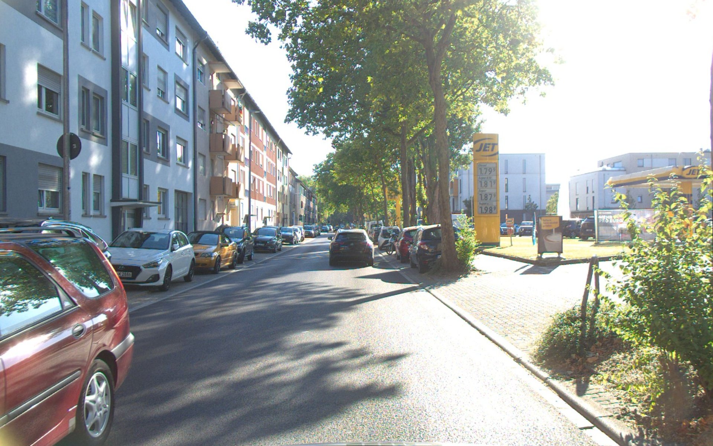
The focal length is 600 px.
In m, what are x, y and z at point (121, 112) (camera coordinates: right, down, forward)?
(-9.35, -3.96, 23.24)

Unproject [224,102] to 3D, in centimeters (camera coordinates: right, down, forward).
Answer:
(-908, -731, 3941)

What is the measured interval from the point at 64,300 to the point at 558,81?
719 inches

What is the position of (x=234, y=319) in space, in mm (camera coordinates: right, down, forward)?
(-2100, 1563, 9831)

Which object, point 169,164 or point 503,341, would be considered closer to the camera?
point 503,341

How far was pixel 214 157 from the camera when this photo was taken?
40.8 m

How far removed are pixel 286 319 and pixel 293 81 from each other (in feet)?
32.4

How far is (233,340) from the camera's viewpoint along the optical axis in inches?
315

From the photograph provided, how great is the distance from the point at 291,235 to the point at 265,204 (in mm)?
15282

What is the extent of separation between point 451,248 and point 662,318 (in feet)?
45.9

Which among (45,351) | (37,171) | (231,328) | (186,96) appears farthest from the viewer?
(186,96)

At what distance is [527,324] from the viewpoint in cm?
909

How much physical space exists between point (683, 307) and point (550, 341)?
2.60 metres

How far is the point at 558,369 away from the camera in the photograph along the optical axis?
640 cm

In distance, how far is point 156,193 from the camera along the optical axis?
28323 millimetres

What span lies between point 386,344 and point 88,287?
4.38m

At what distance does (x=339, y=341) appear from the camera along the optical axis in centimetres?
787

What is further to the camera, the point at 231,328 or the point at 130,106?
the point at 130,106

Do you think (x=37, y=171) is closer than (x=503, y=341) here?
No

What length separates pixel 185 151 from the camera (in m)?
34.1

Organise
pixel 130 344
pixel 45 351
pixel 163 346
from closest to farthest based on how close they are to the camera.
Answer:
1. pixel 45 351
2. pixel 130 344
3. pixel 163 346

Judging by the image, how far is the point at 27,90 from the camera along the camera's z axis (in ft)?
55.7

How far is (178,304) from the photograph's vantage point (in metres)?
12.1
